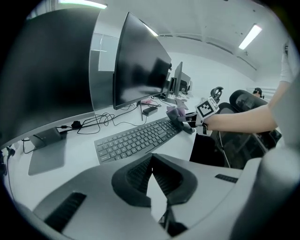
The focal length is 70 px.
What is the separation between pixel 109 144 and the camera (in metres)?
0.22

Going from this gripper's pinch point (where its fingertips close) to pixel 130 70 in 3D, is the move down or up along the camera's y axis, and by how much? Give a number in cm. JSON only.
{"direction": "up", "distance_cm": 24.7}

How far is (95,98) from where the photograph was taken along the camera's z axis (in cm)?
37.3

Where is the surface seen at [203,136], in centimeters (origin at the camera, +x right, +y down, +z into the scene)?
(40.3, 13.6, 46.1)

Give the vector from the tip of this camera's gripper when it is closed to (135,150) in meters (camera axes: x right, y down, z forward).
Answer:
(-0.059, 0.054, 0.121)

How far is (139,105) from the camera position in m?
0.60

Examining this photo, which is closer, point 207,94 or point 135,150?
point 135,150

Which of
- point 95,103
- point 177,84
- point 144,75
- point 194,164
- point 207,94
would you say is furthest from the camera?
point 207,94

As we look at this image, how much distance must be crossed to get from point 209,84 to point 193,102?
2217mm

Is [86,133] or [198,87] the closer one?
[86,133]

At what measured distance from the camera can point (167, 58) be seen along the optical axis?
1.589 ft

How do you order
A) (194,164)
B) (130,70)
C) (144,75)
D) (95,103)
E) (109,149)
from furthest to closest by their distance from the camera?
(95,103) > (144,75) > (130,70) > (109,149) > (194,164)

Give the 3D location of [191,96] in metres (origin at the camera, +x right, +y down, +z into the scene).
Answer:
(1.105, -0.628, 1.757)

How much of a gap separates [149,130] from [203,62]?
3.69 metres

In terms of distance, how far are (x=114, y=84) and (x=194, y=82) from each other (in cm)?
340.7

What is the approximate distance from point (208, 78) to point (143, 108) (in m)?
3.33

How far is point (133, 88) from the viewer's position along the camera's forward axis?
1.027 ft

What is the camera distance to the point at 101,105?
43.1 cm

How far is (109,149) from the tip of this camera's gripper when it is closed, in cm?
18.1

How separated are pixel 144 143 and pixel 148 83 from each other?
352mm

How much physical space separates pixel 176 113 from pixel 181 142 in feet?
0.49

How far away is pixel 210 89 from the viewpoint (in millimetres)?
2290

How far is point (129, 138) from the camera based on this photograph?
0.26 metres

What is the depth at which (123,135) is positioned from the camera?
26.6cm

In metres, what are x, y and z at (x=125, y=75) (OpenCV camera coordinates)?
(-0.096, -0.169, 0.235)

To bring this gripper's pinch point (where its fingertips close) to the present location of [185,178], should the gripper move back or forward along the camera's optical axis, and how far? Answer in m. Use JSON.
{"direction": "back", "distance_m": 0.065}

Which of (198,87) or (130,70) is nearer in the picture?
(130,70)
